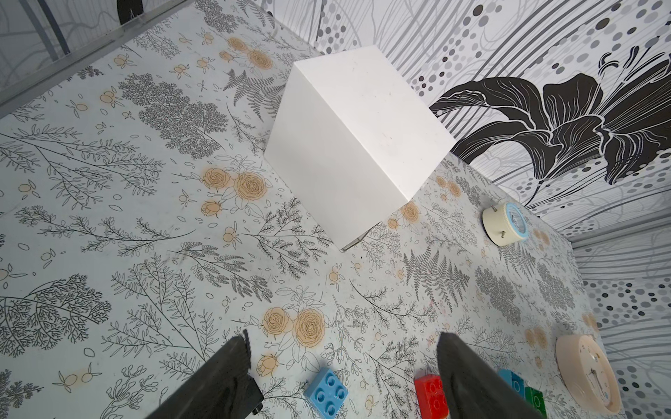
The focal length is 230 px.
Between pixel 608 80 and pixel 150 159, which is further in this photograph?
pixel 608 80

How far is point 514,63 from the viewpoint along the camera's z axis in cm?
47.2

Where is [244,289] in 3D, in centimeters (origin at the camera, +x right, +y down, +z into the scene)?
(-10.5, 8.2, 26.1)

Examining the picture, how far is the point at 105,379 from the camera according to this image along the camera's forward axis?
0.621ft

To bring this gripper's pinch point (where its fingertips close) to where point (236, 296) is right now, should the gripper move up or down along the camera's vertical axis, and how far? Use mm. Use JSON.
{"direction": "down", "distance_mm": 37}

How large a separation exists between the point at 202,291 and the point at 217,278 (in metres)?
0.018

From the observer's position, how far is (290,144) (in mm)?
285

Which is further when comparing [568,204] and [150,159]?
[568,204]

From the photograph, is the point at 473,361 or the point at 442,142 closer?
the point at 473,361

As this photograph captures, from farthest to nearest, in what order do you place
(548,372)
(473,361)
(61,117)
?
(548,372) > (61,117) > (473,361)

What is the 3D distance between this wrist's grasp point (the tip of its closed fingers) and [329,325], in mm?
210

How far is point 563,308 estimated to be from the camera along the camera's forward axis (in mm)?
556

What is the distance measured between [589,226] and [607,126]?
352 millimetres

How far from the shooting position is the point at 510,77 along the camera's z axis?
19.33 inches

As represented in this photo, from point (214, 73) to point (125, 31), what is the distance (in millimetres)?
157

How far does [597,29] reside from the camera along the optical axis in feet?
1.344

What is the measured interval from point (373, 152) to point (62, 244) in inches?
11.34

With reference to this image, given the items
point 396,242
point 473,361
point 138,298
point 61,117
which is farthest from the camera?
point 396,242

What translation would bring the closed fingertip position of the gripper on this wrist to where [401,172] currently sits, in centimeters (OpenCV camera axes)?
(6.1, -8.6, 13.8)

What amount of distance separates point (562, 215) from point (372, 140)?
81.3cm

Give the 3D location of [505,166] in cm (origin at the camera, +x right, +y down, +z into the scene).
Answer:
(44.8, -11.3, 64.0)

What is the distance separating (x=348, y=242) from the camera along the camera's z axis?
1.029 ft

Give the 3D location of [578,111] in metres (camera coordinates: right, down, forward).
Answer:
(0.514, -0.200, 0.508)

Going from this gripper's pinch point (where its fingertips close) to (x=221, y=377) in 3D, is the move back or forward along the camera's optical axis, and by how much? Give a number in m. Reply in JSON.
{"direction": "back", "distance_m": 0.021}

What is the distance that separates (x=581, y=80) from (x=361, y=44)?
17.44 inches

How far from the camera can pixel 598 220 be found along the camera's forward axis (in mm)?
700

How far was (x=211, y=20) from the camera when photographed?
390 millimetres
